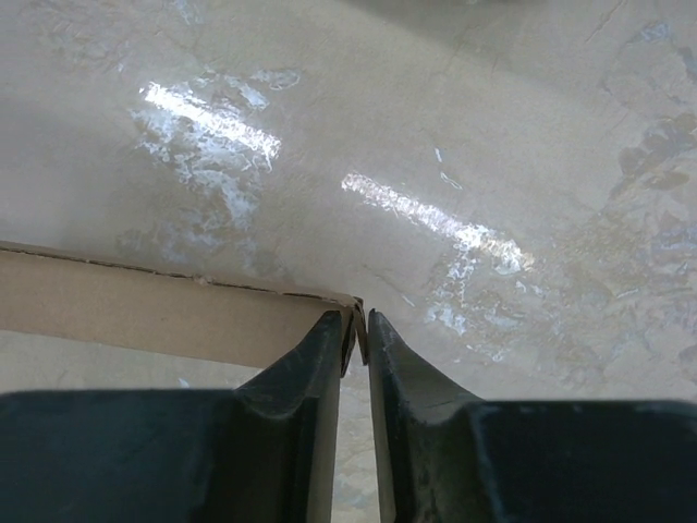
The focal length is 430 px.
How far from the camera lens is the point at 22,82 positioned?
0.284 meters

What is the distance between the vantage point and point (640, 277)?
0.288 meters

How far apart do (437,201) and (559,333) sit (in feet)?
0.407

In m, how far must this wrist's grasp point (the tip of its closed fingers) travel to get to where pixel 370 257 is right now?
0.143

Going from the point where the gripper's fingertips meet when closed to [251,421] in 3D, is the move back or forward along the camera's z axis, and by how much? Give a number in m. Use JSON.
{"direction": "back", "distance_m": 0.108}

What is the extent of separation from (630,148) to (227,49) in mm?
275

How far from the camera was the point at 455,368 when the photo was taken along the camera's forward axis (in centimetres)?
29.6

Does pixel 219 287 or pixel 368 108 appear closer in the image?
pixel 219 287

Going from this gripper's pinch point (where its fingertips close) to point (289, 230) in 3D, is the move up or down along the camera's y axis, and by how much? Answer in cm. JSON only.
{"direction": "up", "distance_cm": 4.3}

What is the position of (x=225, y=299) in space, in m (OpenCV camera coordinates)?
(-0.048, 0.011, 0.158)

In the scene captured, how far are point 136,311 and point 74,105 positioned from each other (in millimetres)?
209

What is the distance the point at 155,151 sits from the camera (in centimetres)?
28.7

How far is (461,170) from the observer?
0.934 ft

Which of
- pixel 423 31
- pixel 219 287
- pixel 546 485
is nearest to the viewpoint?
pixel 546 485

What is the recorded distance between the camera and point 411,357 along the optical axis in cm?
9.8

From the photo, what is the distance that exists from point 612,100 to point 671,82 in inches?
1.56

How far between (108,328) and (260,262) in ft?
0.453

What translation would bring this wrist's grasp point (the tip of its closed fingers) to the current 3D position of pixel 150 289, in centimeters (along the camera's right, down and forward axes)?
(-7.5, -1.0, 0.8)

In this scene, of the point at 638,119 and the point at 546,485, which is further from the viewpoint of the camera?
the point at 638,119

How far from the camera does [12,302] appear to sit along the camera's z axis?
160 mm

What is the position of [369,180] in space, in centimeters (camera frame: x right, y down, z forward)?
(0.8, -5.8, 28.6)

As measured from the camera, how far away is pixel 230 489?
0.037 metres

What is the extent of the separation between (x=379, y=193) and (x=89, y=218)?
0.199 metres

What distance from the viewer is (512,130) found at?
282mm

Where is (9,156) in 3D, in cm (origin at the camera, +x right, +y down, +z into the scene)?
(-23.7, -7.6, 28.8)

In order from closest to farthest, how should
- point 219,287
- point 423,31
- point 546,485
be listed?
point 546,485 → point 219,287 → point 423,31
